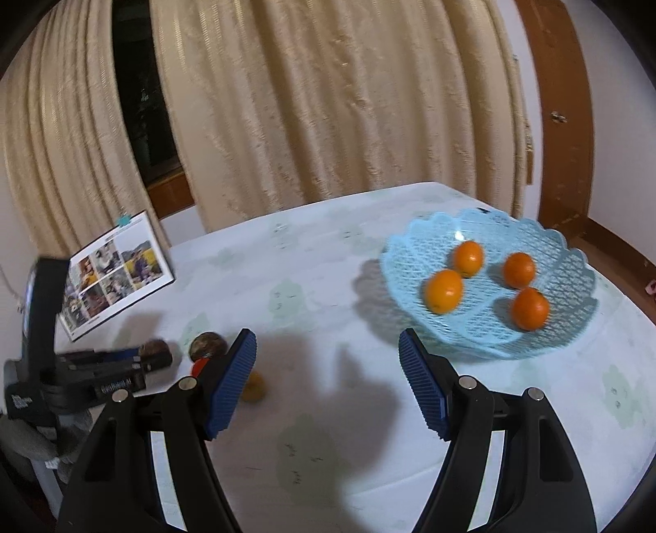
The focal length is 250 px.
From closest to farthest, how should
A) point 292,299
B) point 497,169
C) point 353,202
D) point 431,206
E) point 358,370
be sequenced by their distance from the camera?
point 358,370 → point 292,299 → point 431,206 → point 353,202 → point 497,169

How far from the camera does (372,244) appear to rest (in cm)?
35.7

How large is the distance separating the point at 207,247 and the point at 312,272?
0.853 ft

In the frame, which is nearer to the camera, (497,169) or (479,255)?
(479,255)

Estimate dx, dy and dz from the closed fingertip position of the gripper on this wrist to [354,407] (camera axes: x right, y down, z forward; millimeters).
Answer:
(20, 65, 35)

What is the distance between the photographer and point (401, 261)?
24.1 cm

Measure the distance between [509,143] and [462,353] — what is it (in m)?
0.90

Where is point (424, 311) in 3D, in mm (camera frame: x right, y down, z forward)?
(88, 38, 212)

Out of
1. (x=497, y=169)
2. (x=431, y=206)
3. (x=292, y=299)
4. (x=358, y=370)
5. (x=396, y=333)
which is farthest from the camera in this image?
(x=497, y=169)

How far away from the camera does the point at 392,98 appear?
0.64 meters

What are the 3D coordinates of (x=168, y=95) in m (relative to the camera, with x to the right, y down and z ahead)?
(-0.399, -0.442, 0.433)

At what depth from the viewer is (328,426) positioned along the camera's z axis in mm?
155

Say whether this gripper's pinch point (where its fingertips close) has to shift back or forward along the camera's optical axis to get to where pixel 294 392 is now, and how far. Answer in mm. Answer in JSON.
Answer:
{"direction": "forward", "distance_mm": 56}

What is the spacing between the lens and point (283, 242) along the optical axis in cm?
42.3

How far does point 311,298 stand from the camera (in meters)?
0.28

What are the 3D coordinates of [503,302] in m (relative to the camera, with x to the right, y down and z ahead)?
(0.176, 0.033, 0.203)

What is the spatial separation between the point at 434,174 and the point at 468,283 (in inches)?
24.27

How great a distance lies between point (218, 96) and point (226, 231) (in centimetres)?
38.9

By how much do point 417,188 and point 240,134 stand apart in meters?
0.45

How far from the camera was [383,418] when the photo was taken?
5.96 inches

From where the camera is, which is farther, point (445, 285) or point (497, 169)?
point (497, 169)

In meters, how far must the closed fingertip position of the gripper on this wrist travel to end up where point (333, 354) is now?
0.09

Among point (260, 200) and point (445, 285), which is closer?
point (445, 285)

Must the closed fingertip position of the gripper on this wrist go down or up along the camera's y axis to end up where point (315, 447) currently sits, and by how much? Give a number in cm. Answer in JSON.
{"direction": "down", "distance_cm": 8.6}

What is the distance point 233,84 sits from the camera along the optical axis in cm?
46.2

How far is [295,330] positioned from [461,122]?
81.0 cm

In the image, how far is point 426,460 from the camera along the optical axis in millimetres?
117
